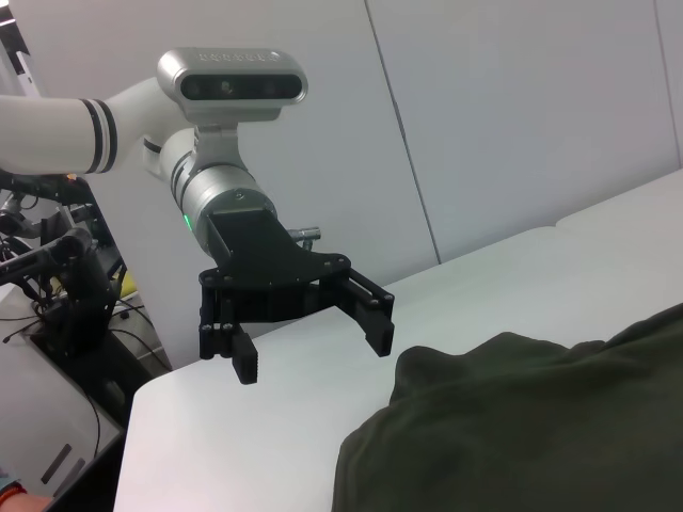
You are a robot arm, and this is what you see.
(1) Let me know whether the shirt at pixel (534, 427) is farther from the camera than 90 cm. Answer yes or no.
Solution: No
(2) Tell me by how much the point at (216, 370) is farther from the camera than the point at (479, 424). I need it in cm. Leave out the unit.
Solution: 27.8
(3) How much extra distance from the camera does the point at (302, 323) have compared with the point at (457, 398)? I need it in cm. Leave out the unit.
Solution: 29.3
(4) how about the point at (556, 346), is it farther than 36 cm from the camera
Answer yes or no.
Solution: Yes
(5) Camera distance of the point at (350, 460)? I need it in cm. Leave out the unit.
Solution: 51.3
